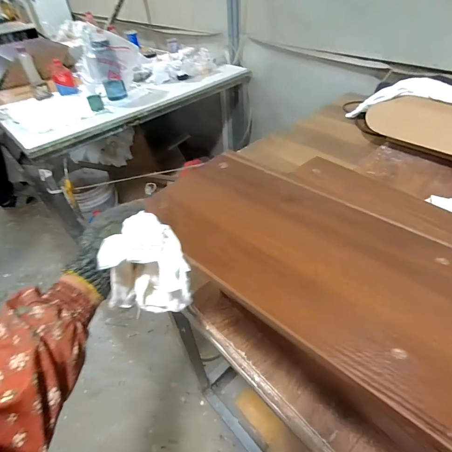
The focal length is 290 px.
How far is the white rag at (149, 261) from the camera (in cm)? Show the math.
Opposite edges: (144, 211), (144, 310)
Real size: about 11.8 cm
Size in the image = 310 - 211 = 99 px
Depth = focal length * real size / size in the image = 290 * 11.8 / 99 = 34.6 cm
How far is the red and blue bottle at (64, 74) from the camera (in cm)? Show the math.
Opposite edges: (53, 59), (71, 95)
Real size: about 19.9 cm
Size in the image = sqrt((71 - 53)^2 + (95 - 59)^2) = 40 px
Depth = focal length * real size / size in the image = 290 * 19.9 / 40 = 144.3 cm
